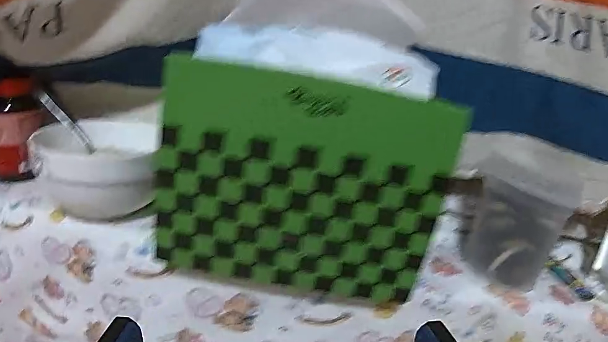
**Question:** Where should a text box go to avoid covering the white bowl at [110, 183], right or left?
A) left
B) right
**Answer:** B

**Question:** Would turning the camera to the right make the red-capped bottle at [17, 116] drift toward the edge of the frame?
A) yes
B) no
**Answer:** A

